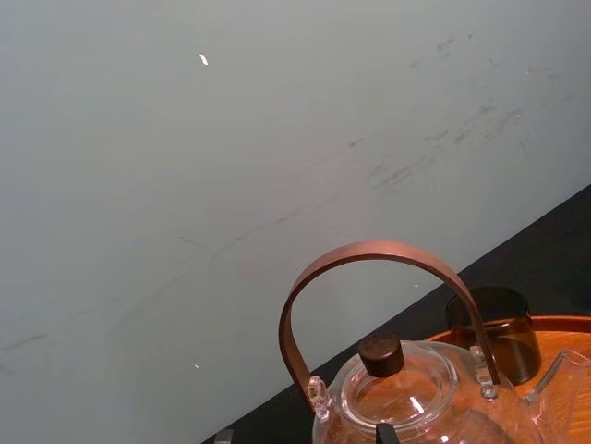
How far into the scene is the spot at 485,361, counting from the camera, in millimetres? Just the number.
207

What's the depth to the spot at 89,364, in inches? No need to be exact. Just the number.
16

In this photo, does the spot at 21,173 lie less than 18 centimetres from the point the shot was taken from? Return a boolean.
False

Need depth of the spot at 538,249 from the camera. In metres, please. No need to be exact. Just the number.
0.49

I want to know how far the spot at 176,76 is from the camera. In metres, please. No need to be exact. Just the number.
0.37

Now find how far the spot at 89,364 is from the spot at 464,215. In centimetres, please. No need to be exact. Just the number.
51

